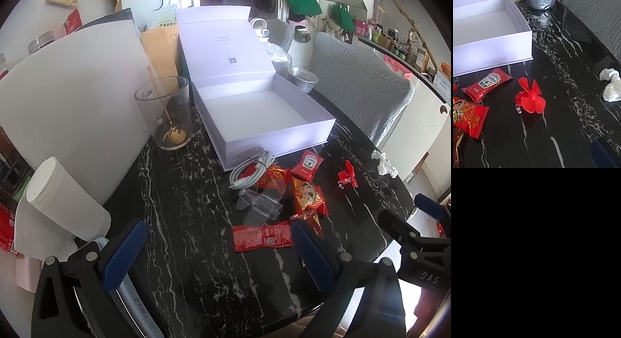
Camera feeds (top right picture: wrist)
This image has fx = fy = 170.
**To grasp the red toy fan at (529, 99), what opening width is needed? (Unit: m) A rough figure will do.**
0.04 m

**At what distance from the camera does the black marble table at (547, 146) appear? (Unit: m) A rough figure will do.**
0.21 m

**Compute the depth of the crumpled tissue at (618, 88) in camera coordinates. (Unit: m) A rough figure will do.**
0.24 m

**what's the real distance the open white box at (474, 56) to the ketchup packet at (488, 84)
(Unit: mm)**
54 mm

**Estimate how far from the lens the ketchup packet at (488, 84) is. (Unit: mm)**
267 mm

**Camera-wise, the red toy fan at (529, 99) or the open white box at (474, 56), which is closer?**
the red toy fan

